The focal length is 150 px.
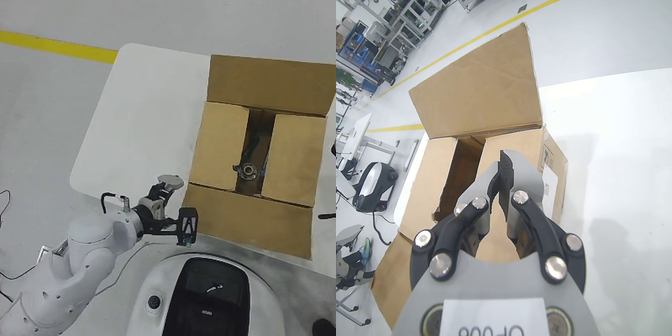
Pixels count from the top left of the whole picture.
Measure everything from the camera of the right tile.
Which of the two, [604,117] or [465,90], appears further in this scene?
[604,117]

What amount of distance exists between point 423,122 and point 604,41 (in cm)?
141.7

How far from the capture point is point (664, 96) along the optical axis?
0.258 m

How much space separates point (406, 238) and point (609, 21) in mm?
1809

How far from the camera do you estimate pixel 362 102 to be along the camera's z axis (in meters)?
4.239

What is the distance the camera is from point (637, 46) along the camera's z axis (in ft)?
2.909

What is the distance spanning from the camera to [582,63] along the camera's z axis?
42.19 inches

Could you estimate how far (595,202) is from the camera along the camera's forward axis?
28.1cm

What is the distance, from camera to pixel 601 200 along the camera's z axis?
0.277 m

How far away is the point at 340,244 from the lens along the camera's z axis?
276mm

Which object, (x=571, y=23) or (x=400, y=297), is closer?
(x=400, y=297)

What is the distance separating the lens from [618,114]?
0.297 metres

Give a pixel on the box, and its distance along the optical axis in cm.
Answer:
(552, 154), 23.7 cm

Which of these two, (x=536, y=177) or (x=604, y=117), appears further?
(x=604, y=117)

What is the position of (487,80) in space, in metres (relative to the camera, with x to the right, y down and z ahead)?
(-0.025, -0.126, 0.212)

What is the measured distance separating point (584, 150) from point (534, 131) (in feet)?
0.547

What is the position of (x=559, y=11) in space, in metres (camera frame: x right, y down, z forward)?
(0.556, -1.547, 1.339)

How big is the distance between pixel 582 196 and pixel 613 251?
10.2cm
